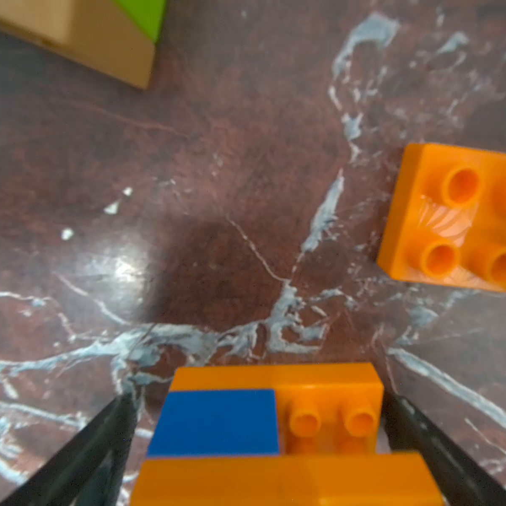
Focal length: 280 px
Is the orange brick at pixel x=471, y=199 inside 10cm of the manipulator's finger tips?
=> yes
So is the blue brick at pixel x=210, y=422 left of the fingers, or right of them?
=> Left for the blue brick at pixel x=210, y=422.
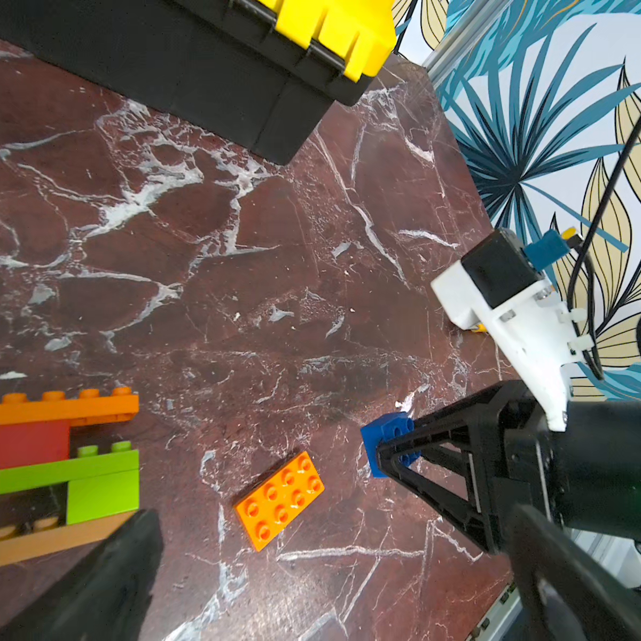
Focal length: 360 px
Is the small blue brick at pixel x=393, y=423 inside 8.1cm of the manipulator's finger tips?
=> no
So is the orange brick at pixel x=289, y=490 left of the fingers, or right of them?
=> Left for the orange brick at pixel x=289, y=490.
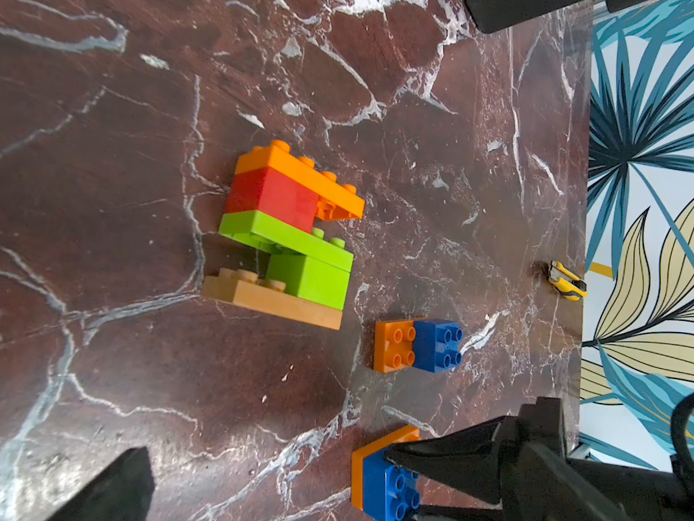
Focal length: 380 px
Is the small blue lego brick at pixel x=437, y=356 inside 10cm of the manipulator's finger tips?
=> no
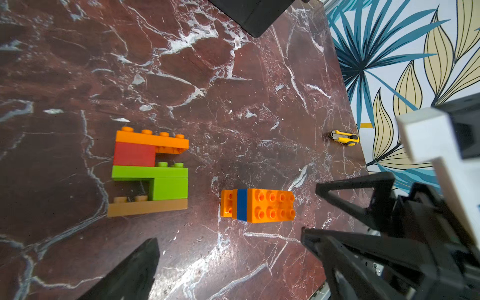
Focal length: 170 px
Is the five-shaped lego build at pixel x=252, y=205 inside 4.3cm of the manipulator's finger tips?
=> no
